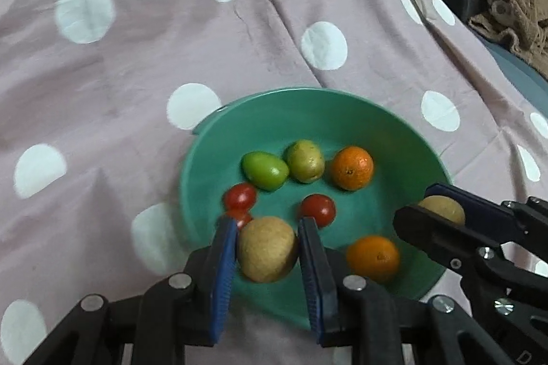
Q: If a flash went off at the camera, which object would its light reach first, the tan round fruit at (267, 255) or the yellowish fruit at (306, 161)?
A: the tan round fruit
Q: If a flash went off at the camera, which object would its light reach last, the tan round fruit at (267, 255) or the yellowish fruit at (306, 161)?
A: the yellowish fruit
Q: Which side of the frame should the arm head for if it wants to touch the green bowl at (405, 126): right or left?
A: right
